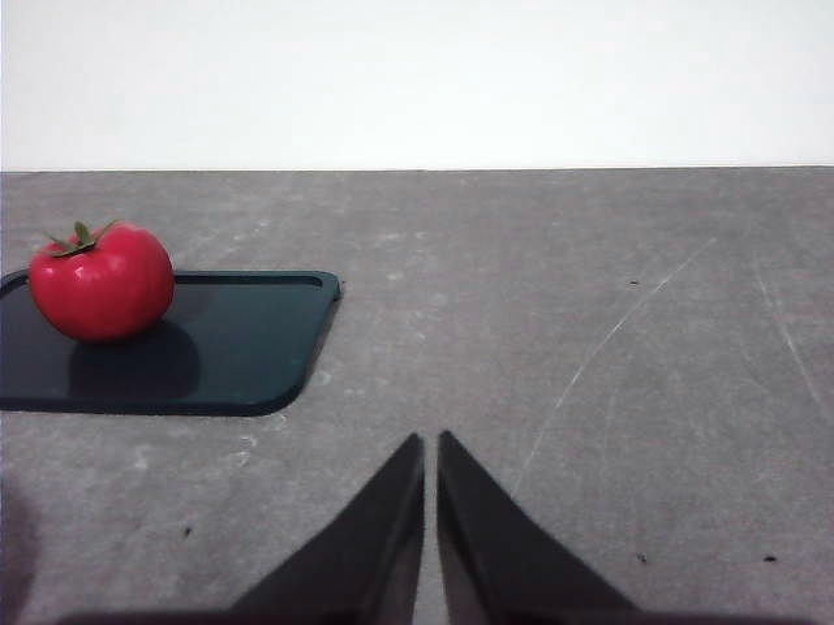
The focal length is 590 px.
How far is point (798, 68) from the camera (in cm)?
62.6
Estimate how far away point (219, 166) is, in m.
0.713
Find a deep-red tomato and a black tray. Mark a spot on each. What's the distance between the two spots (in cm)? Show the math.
Deep-red tomato: at (102, 285), depth ≈ 35.1 cm
Black tray: at (232, 348), depth ≈ 37.8 cm
Difference in the image plane ≈ 7.9 cm
Depth difference = 37.8 − 35.1 = 2.7 cm
Straight-line distance = √(difference in the image plane² + depth difference²) = √(7.9² + 2.7²) = 8.3 cm
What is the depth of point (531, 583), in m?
0.070
